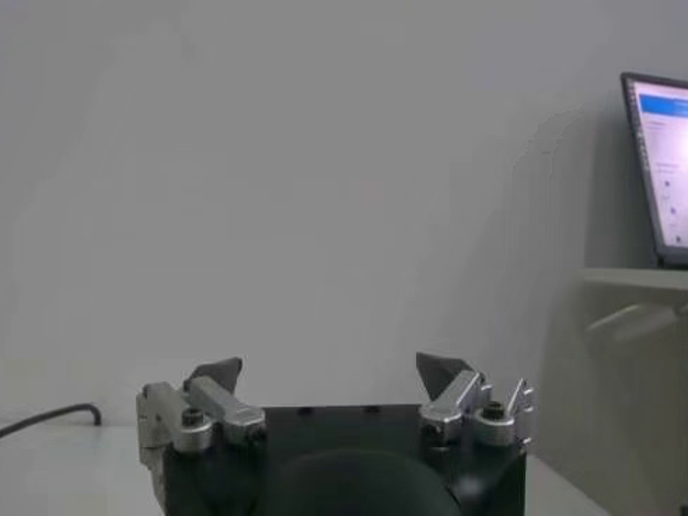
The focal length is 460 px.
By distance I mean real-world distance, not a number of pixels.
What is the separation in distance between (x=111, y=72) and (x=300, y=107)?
23.4 cm

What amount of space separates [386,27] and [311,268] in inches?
13.31

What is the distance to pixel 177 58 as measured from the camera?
0.56 metres

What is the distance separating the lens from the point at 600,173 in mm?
718

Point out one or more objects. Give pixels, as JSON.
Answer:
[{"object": "black cable", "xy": [9, 428]}]

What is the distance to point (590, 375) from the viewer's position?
724mm

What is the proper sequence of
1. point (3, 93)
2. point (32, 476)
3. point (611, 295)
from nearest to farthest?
point (32, 476), point (3, 93), point (611, 295)

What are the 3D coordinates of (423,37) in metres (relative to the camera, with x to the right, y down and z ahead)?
(0.108, -0.301, 0.640)

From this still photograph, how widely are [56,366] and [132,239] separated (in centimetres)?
18.2

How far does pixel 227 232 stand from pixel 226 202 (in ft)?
0.12

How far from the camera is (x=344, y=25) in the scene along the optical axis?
0.61 metres

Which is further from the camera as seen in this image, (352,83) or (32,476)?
(352,83)

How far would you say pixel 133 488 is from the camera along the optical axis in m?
0.39

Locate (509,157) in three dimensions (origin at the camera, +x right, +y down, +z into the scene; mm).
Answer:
(237, -144, 680)

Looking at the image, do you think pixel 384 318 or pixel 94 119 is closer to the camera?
pixel 94 119

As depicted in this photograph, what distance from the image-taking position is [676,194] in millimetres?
640

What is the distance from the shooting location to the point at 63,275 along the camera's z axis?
541 mm

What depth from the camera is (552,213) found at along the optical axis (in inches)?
27.57
